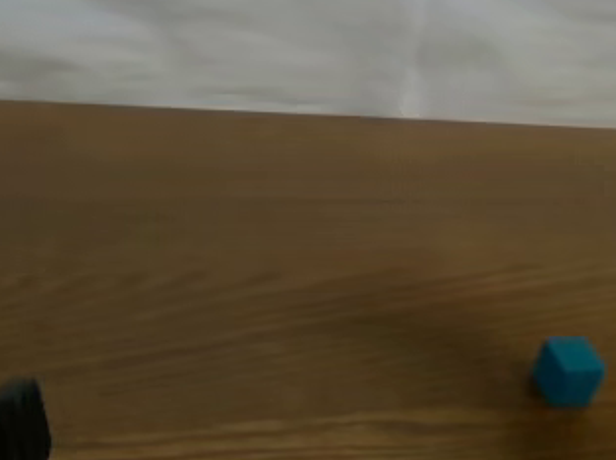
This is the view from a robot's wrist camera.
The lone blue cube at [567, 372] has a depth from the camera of 345 millimetres.
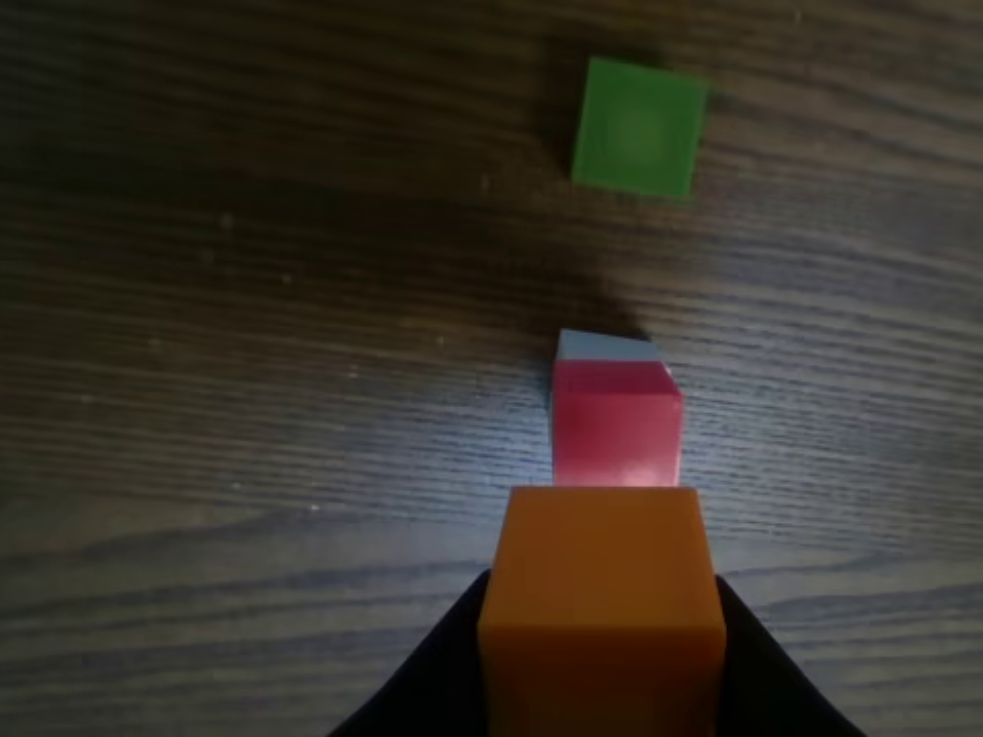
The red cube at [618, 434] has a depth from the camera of 137 millimetres.
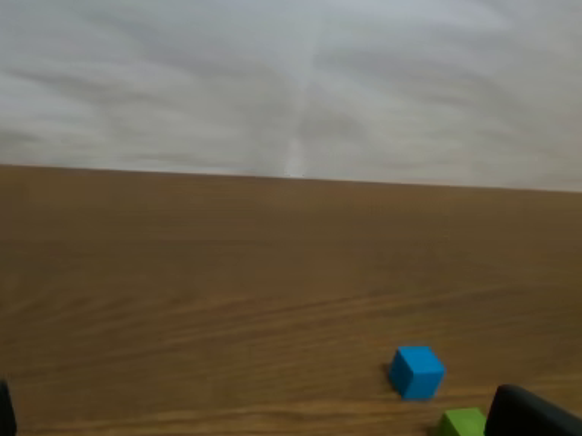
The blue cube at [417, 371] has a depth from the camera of 346 millimetres.
